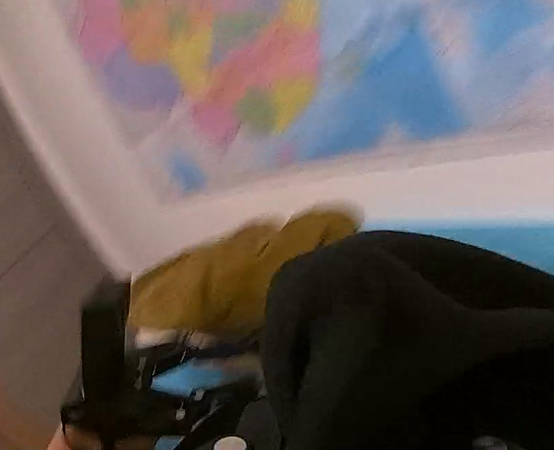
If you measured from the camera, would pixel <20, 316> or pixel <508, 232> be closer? pixel <508, 232>
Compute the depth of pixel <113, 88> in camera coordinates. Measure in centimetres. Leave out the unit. 87.4
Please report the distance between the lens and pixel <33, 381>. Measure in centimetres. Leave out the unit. 134.0
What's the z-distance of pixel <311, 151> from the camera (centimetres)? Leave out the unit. 56.5
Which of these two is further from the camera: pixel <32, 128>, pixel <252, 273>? pixel <32, 128>
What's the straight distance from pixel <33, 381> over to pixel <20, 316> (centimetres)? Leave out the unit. 24.5
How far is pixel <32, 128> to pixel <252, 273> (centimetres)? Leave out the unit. 142.7
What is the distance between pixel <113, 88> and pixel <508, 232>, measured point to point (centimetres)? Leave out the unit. 84.2
